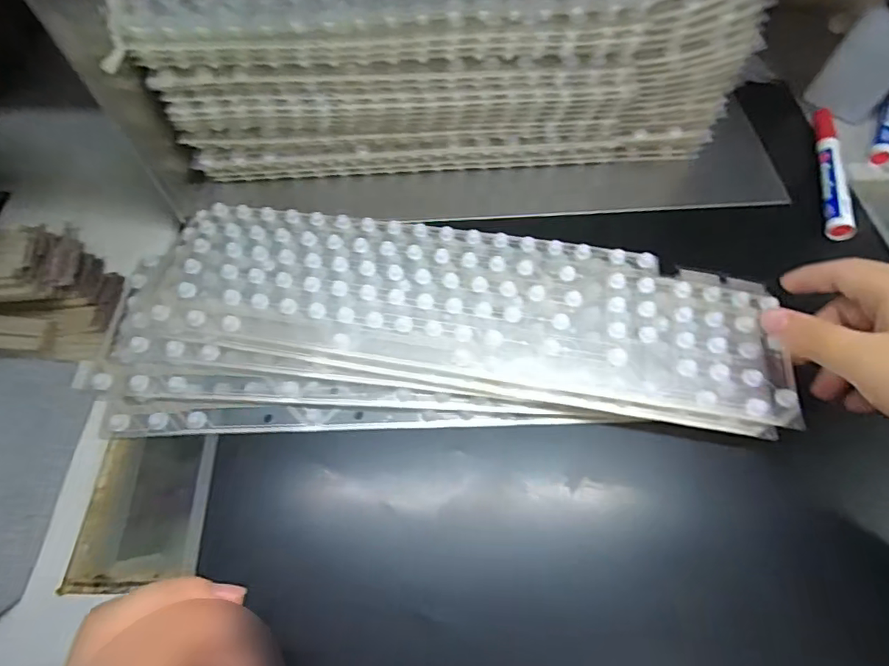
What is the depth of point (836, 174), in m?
0.395
